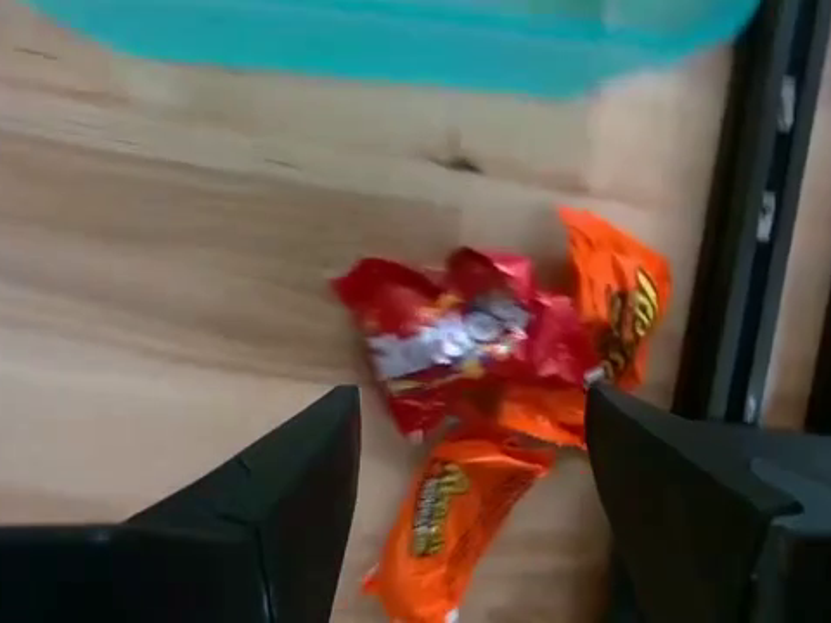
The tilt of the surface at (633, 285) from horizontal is 20 deg.
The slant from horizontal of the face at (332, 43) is 5 deg.
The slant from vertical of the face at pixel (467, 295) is 74 deg.
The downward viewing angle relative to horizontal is 83 deg.
